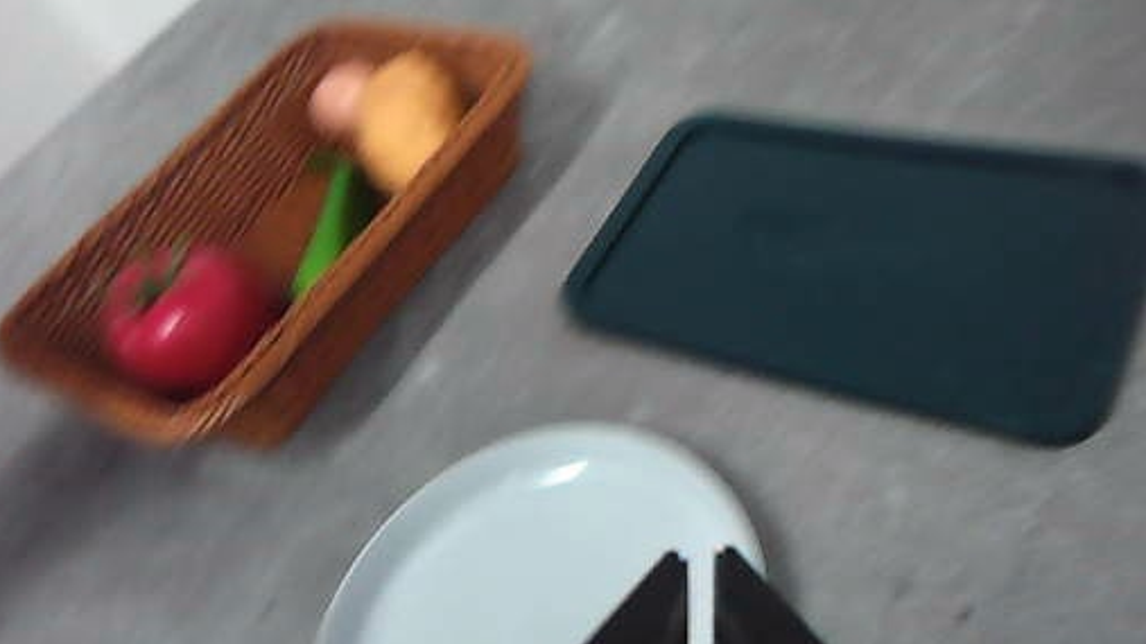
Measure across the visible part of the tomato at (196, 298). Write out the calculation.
True size ≈ 7.8 cm
Edge pixels: (123, 372), (238, 257)
Apparent size = sqrt((238 - 123)^2 + (372 - 257)^2) = 163 px
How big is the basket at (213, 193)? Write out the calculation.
True size ≈ 28.7 cm
Edge pixels: (100, 420), (489, 31)
Apparent size = sqrt((489 - 100)^2 + (420 - 31)^2) = 550 px
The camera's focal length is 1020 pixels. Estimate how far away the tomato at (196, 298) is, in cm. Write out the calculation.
Distance = focal length * true size / apparent size = 1020 * 7.8 / 163 = 48.8 cm
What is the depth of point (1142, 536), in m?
0.372
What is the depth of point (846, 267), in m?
0.483
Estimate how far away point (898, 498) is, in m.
0.407
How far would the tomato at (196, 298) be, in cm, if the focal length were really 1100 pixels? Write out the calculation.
Distance = focal length * true size / apparent size = 1100 * 7.8 / 163 = 52.6 cm
